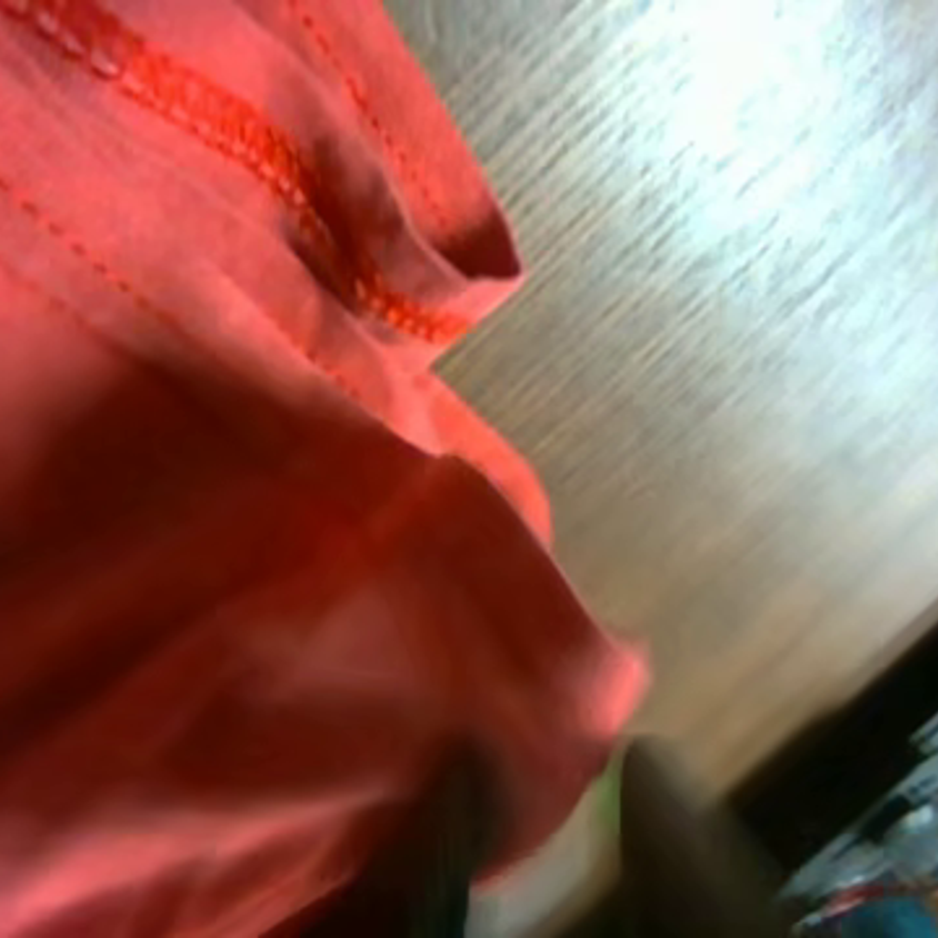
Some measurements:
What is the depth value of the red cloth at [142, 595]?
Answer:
around 12.3 centimetres
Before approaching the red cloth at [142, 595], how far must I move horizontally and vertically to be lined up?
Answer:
left 5.8 centimetres, up 0.3 centimetres
